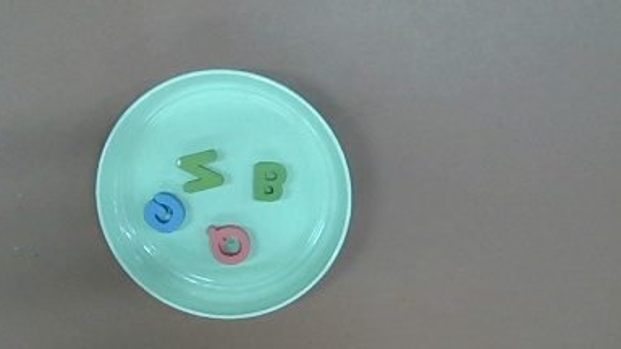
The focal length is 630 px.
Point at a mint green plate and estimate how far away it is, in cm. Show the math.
Location: (241, 115)
Edge pixels: (97, 193), (350, 193)
Size in pixels = 350 - 97 = 253 px
Actual size ≈ 19.5 cm
Depth = focal length · actual size / size in pixels = 630 · 19.5 / 253 = 48.6 cm
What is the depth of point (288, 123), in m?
0.490
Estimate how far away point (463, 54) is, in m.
0.482
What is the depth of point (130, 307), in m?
0.534
